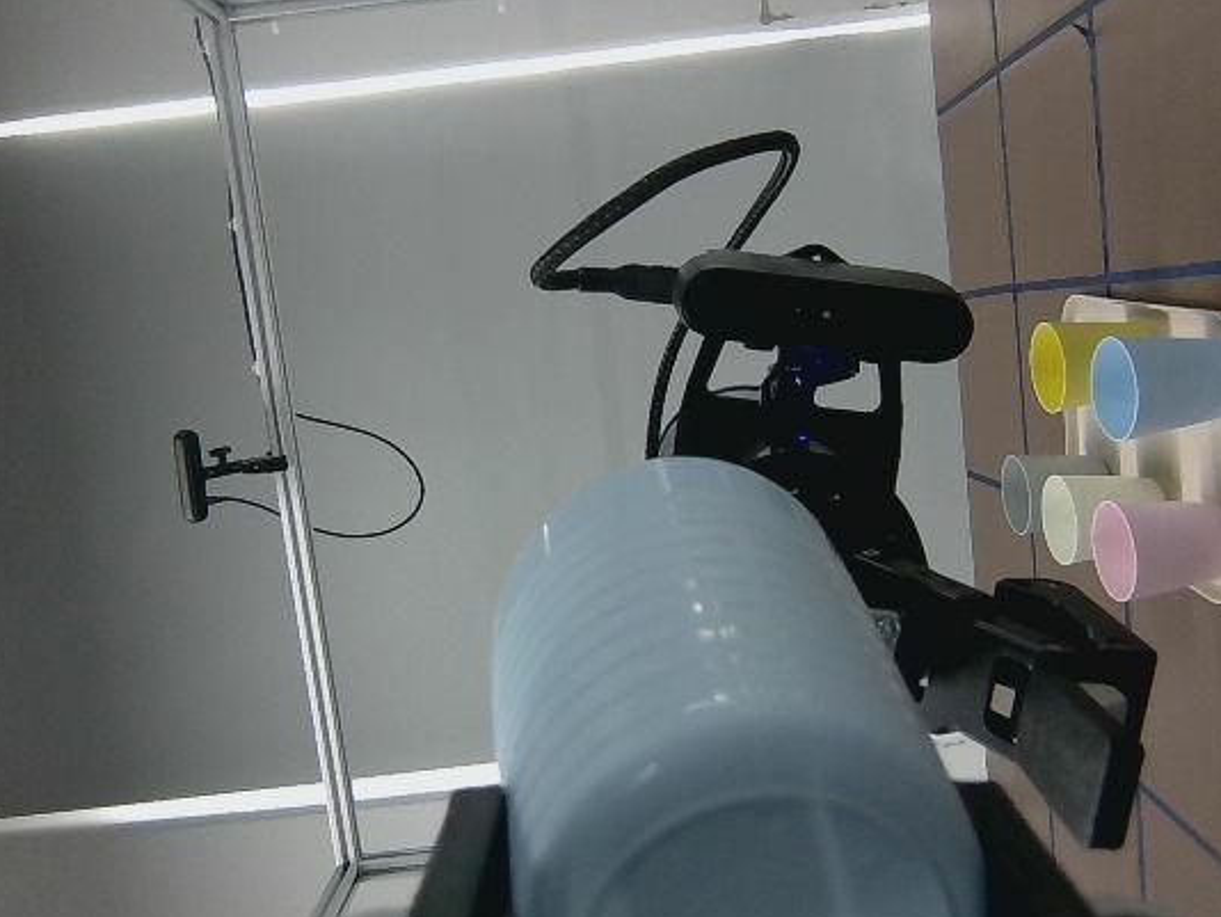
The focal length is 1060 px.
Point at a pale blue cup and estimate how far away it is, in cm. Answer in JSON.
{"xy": [1155, 385], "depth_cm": 73.7}
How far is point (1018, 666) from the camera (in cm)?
23.2
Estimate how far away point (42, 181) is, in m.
2.101
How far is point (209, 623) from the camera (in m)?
2.256
